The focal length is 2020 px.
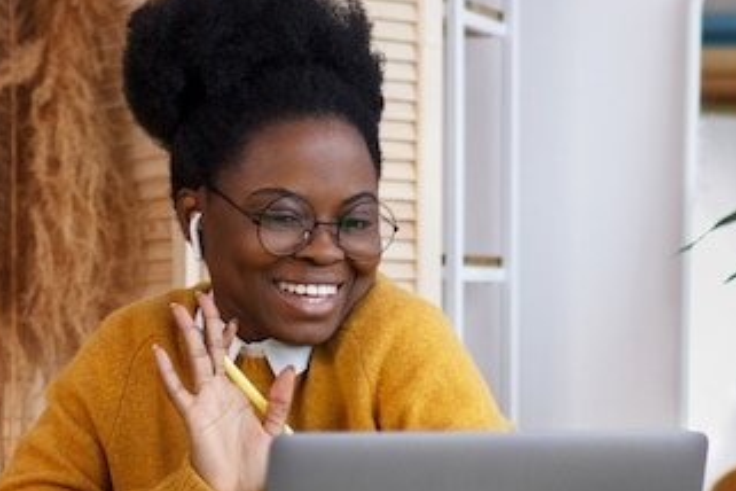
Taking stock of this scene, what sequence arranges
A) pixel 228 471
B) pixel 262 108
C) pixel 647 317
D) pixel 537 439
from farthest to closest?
pixel 647 317 → pixel 262 108 → pixel 228 471 → pixel 537 439

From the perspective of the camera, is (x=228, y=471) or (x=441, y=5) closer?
(x=228, y=471)

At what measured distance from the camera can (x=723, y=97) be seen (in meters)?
3.76

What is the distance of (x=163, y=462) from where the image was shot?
6.97 ft

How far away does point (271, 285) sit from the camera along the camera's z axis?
204cm

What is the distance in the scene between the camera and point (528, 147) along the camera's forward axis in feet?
13.0

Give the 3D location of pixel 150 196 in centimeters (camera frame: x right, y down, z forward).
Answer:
(-36, -8, 334)

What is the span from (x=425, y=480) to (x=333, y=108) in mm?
803

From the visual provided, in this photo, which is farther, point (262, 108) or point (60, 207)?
point (60, 207)

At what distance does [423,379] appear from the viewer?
6.83 feet

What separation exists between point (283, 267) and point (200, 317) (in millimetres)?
98

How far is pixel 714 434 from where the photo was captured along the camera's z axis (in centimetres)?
375

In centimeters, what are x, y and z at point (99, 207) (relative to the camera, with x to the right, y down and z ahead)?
(-44, -6, 331)

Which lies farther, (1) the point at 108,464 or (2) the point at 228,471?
(1) the point at 108,464

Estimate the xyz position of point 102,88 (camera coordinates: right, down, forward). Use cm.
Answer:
(-44, -26, 337)

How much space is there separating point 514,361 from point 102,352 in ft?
6.10

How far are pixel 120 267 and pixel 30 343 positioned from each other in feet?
0.67

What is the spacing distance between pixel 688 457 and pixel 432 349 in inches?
29.7

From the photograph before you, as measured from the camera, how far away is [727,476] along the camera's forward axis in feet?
12.2

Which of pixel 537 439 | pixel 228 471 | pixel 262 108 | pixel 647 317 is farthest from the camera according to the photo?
pixel 647 317

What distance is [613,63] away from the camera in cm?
390

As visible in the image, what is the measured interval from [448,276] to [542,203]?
336 mm

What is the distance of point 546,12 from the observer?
395 cm
